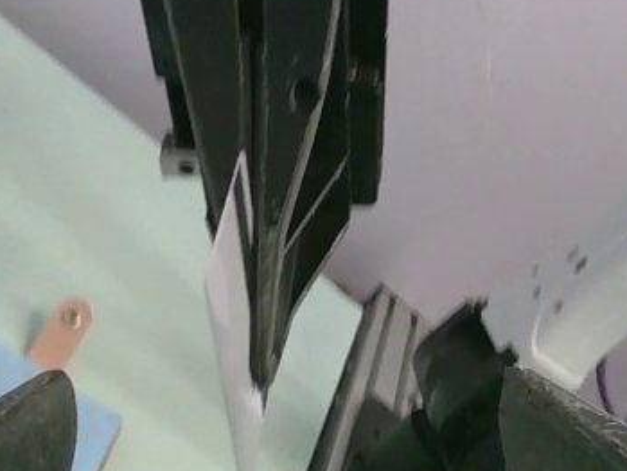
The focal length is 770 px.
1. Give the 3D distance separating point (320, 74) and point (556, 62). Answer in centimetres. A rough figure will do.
55
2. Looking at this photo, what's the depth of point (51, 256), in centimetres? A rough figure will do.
51
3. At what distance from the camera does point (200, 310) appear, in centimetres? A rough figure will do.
57
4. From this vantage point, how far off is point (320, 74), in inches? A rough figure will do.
9
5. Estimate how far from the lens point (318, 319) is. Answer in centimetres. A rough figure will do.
68
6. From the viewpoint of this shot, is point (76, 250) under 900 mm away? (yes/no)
yes
